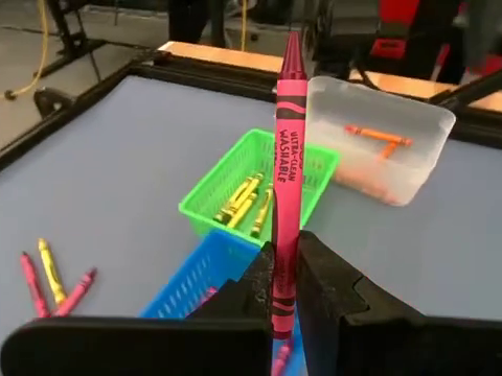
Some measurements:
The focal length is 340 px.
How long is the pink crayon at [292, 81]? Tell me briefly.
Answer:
Probably 0.085m.
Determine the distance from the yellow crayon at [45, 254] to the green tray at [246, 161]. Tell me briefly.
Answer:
Estimated: 0.238m.
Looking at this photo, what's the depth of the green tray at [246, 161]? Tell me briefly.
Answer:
Around 0.406m.
